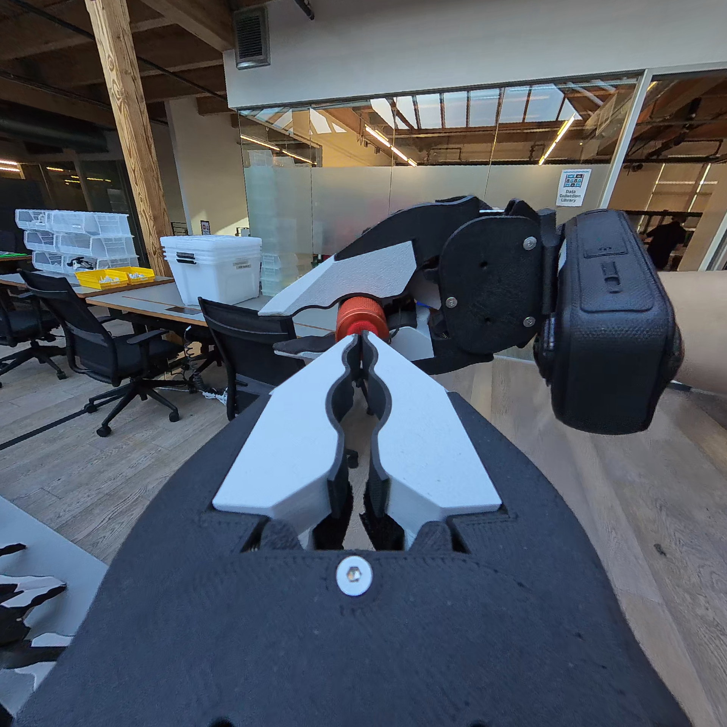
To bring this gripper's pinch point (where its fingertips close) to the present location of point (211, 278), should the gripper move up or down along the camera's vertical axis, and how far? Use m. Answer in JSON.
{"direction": "up", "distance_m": 0.529}

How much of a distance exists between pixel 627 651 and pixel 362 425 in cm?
215.3

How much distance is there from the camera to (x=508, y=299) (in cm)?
15.5

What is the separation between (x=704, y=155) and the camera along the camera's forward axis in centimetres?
390.4

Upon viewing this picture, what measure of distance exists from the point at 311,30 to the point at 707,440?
475.0 centimetres

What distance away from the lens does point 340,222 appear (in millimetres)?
3512

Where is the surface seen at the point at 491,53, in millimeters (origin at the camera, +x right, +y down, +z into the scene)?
(1024, -2482, 2443)

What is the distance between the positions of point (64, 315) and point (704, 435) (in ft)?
14.15

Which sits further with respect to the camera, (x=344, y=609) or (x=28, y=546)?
(x=28, y=546)

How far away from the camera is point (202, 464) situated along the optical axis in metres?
0.07

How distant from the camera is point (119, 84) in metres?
2.34

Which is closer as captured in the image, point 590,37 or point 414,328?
point 414,328

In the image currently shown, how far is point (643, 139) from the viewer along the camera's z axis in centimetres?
396.0

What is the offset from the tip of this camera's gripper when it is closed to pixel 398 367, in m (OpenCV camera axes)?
(0.013, 0.016, -0.045)

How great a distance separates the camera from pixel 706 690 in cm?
97.2

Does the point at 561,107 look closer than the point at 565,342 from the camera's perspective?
No

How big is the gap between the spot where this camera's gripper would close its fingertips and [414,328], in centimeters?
3.5

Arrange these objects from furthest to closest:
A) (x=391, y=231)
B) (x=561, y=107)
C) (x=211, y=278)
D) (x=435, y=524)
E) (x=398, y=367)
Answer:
(x=561, y=107), (x=211, y=278), (x=391, y=231), (x=398, y=367), (x=435, y=524)

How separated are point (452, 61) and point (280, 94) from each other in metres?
1.74

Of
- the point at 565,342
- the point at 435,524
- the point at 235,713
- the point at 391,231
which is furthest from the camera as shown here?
the point at 391,231

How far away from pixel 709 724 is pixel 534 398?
1.91 meters

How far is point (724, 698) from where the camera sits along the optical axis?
0.95 meters

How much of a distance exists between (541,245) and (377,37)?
3822 mm

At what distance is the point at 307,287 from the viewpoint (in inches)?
6.60

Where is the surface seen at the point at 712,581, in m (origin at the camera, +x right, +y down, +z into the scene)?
(1.464, 0.914, 1.281)

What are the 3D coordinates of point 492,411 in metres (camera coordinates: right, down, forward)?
(1.015, 0.374, 2.402)

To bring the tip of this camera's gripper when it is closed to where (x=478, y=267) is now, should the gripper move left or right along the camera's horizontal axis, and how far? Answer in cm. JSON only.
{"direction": "right", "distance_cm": 5.6}
